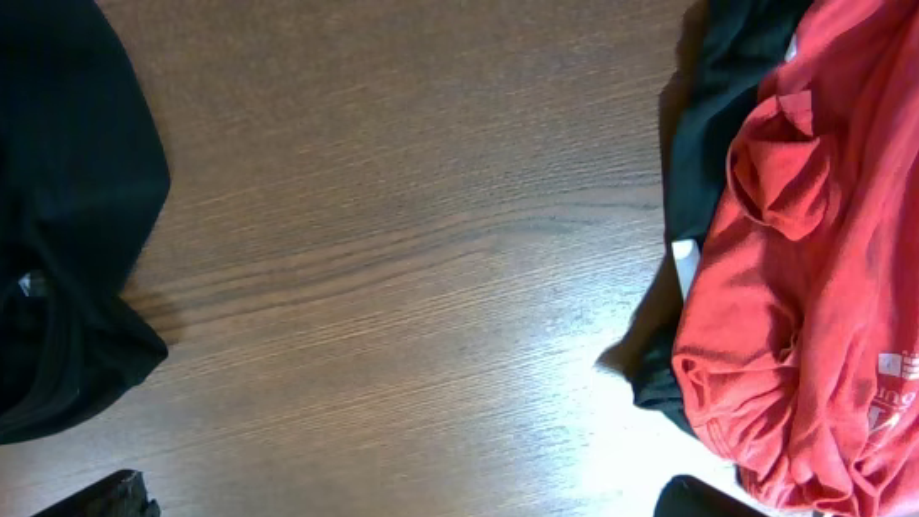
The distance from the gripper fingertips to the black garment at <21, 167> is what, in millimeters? Approximately 278 millimeters.
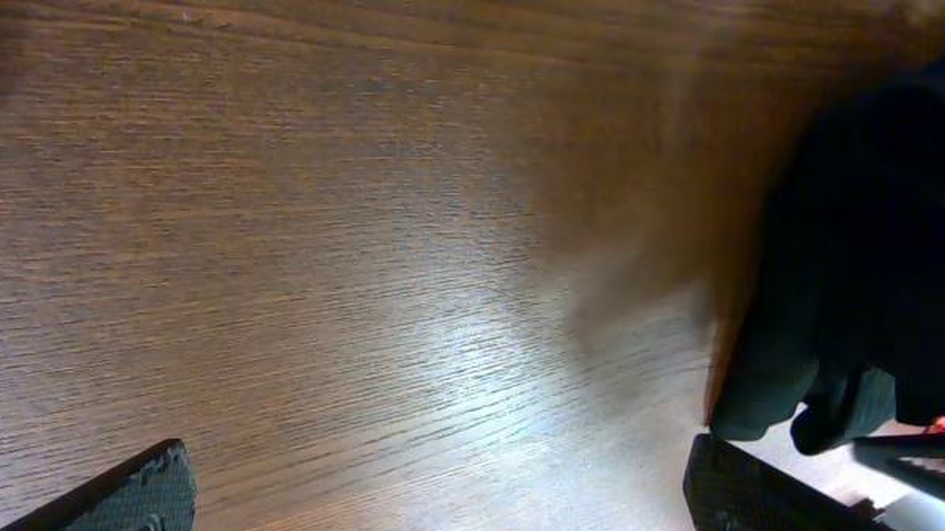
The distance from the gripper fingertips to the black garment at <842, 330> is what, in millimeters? Approximately 259 millimeters.
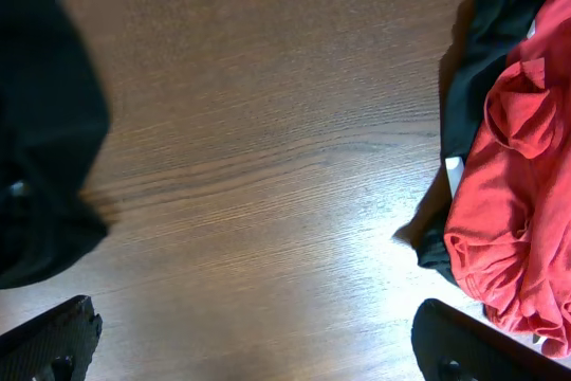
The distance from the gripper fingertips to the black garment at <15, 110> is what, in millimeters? Approximately 267 millimeters.
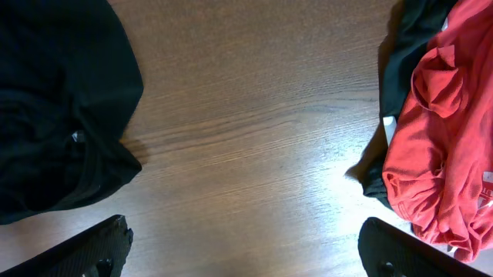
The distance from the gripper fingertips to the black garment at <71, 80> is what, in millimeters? Approximately 265 millimeters.
